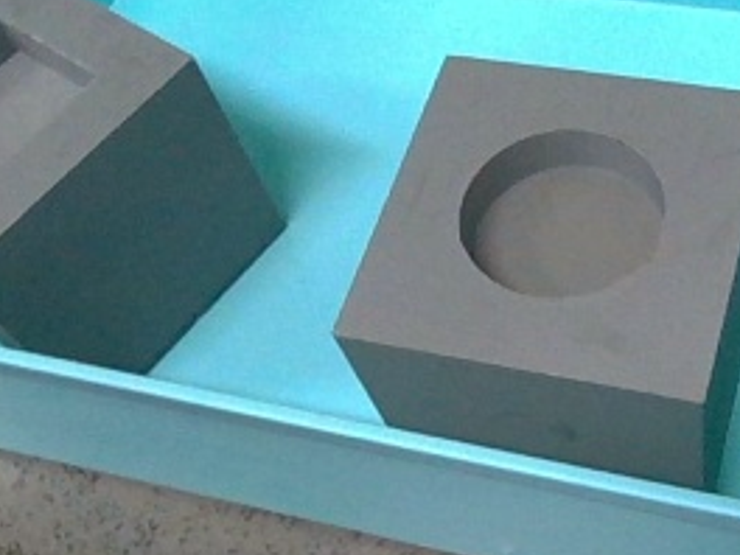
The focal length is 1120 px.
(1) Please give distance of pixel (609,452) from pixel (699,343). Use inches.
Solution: 1.7 inches
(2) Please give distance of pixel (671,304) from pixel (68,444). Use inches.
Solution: 7.0 inches
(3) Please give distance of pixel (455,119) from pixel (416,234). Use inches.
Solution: 1.5 inches
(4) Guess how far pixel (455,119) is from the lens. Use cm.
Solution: 29.8 centimetres
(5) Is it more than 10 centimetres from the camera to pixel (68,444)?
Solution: yes
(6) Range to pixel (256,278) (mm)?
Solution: 388 millimetres
